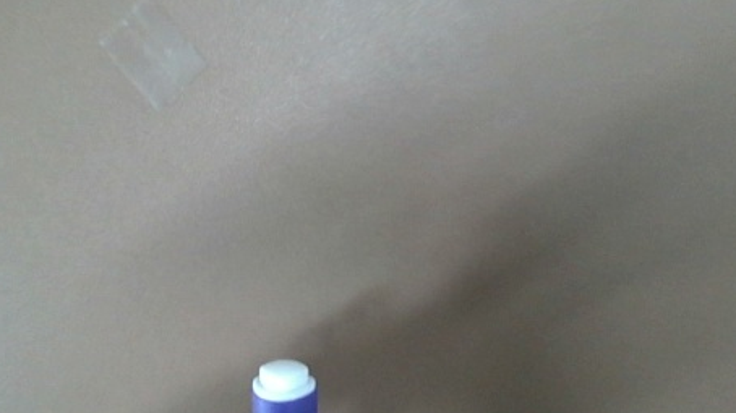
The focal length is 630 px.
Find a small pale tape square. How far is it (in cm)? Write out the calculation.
Position in the image: (146, 46)
Edge pixels: (122, 19), (184, 86)
Size in the image = √((184 − 122)² + (86 − 19)²) = 91 px
True size ≈ 2.9 cm
Distance from the camera = focal length × true size ÷ size in the image = 630 × 2.9 ÷ 91 = 20.1 cm
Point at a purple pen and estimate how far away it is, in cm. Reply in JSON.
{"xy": [282, 389], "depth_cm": 15.1}
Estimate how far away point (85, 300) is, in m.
0.225
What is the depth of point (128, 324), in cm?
22.6
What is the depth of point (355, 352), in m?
0.221
